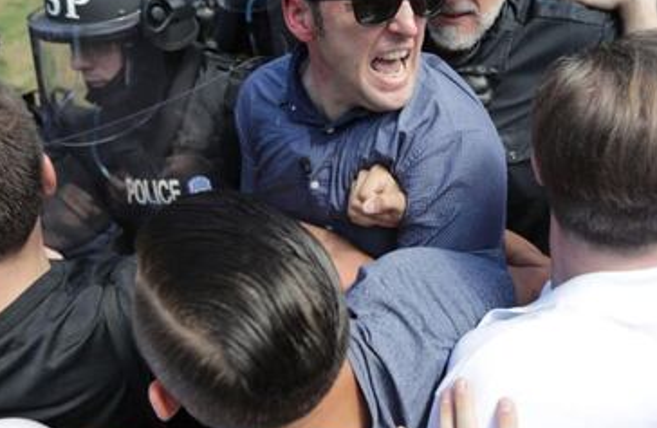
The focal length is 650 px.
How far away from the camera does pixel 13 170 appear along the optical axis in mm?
1334

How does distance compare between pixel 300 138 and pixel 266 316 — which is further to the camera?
pixel 300 138

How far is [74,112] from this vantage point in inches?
91.9

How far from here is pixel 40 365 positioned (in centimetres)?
132

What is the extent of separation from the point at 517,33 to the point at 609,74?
1.20 m

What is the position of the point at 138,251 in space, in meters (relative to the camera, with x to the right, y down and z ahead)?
(-0.31, 0.06, 1.08)

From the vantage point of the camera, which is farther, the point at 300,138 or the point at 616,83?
the point at 300,138

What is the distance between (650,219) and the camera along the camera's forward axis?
3.68 ft

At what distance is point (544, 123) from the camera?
119cm

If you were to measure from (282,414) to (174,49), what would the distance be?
171 cm

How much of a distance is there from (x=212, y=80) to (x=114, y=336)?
1108mm

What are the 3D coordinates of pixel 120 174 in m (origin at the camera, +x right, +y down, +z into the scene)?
(-0.68, -0.13, 2.15)

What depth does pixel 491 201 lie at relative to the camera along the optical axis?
5.21 ft

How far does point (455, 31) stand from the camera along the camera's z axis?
7.02 feet

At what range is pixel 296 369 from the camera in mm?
958

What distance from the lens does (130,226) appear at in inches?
88.1

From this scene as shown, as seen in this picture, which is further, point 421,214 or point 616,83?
point 421,214

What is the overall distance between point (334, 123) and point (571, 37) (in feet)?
3.29

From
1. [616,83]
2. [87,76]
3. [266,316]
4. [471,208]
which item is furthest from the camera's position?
[87,76]

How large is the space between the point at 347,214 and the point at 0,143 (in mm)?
838

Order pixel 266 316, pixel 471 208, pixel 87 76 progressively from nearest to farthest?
pixel 266 316
pixel 471 208
pixel 87 76

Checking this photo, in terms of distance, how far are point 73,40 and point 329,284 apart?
70.7 inches

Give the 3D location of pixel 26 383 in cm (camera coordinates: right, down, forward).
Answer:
(-59, 33, 131)
